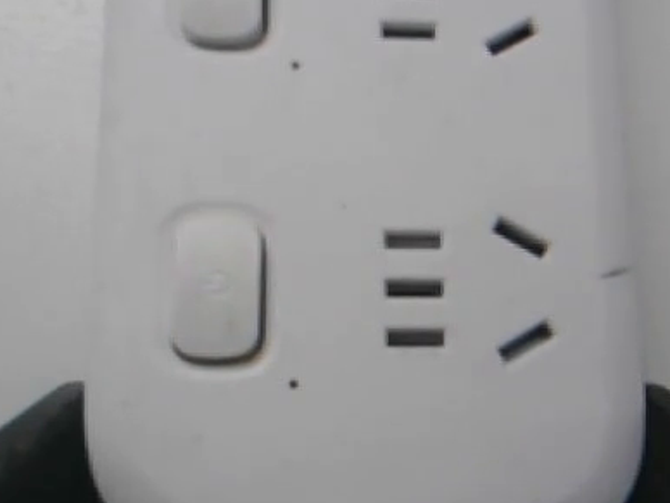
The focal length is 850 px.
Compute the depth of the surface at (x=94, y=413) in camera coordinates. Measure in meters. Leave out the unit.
0.097

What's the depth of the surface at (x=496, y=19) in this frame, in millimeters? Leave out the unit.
108

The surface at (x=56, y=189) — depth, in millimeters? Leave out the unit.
135

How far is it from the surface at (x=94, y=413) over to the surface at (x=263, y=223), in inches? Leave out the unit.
1.1

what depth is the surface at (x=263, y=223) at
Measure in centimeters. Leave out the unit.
10.0

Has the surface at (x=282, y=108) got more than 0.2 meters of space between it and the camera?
no

